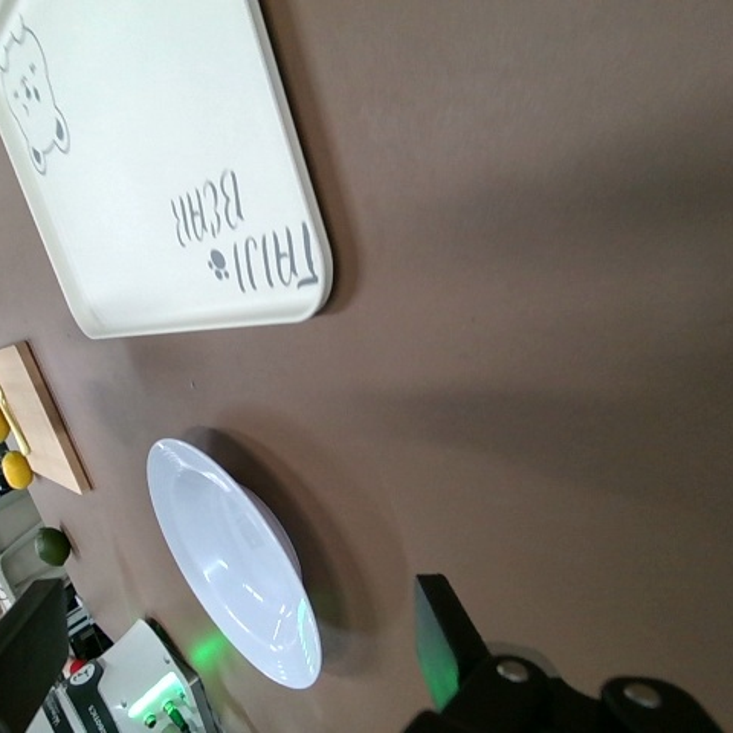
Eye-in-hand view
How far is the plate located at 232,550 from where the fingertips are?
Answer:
36.5 centimetres.
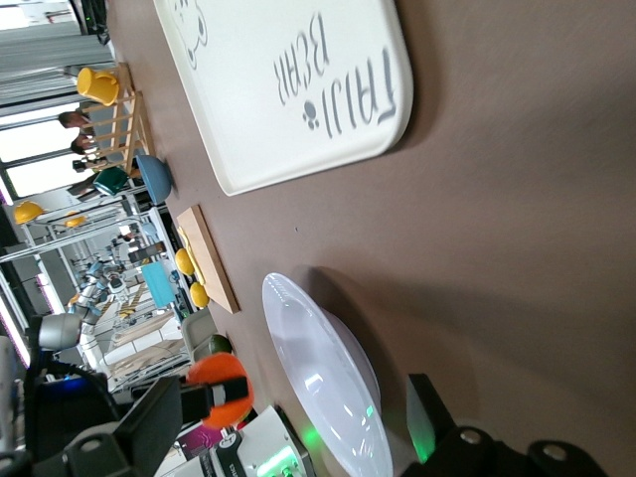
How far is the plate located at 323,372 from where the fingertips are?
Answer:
27.3 centimetres.
